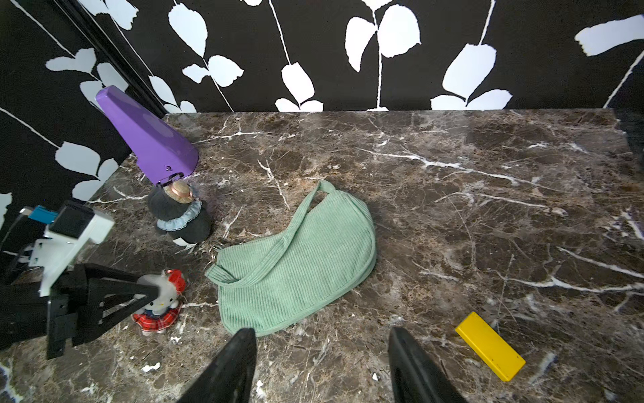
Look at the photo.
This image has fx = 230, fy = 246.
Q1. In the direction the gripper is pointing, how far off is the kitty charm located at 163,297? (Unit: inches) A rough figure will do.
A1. It's 7 inches.

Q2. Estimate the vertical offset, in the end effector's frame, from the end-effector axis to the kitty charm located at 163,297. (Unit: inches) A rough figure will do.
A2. It's 7 inches down in the gripper's frame.

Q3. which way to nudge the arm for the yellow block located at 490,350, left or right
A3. For the yellow block located at 490,350, it's right.

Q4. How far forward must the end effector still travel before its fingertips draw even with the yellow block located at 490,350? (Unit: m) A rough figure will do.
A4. It's 0.09 metres.

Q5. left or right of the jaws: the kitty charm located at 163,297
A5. Pretty sure it's left.

